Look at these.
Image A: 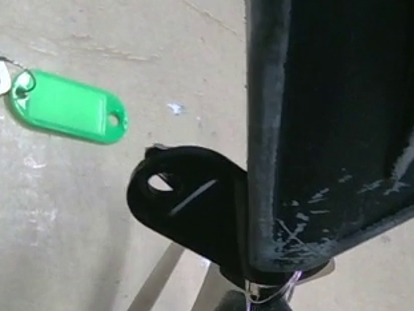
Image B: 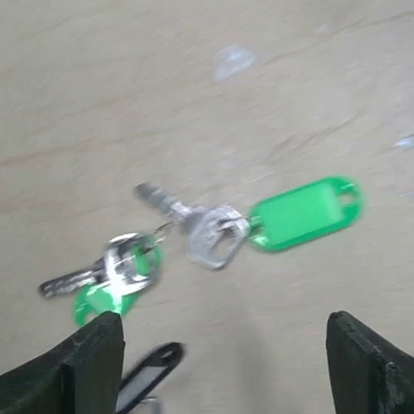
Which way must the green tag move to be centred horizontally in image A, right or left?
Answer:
right
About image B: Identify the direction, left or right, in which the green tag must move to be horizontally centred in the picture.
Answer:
left
